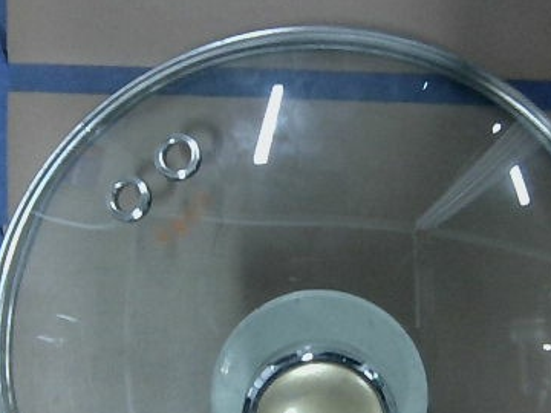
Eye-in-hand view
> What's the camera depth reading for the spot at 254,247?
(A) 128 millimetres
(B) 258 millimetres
B
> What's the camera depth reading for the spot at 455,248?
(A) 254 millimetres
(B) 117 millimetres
A
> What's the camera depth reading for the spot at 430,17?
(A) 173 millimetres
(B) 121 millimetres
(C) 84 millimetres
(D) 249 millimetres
D
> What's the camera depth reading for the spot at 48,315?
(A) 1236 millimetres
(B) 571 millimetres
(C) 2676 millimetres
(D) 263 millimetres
D
